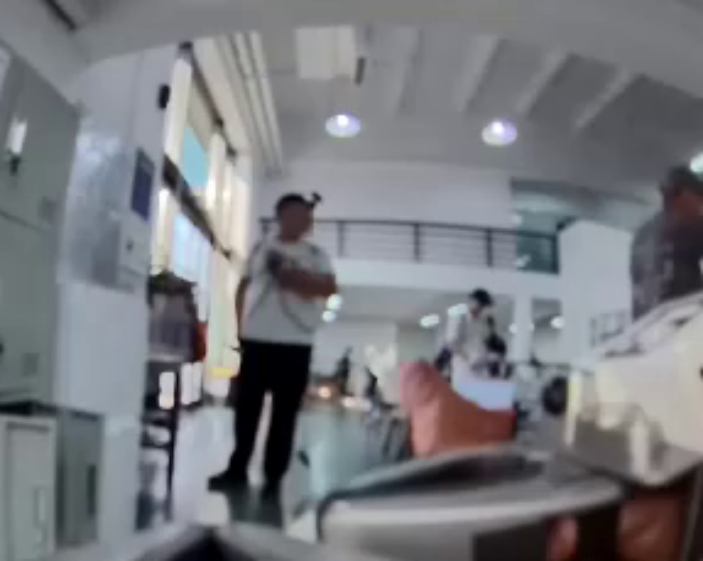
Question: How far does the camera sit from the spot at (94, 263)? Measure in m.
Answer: 1.1

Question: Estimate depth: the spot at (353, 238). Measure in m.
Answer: 6.6

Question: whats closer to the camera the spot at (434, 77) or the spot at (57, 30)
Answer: spot at (57, 30)

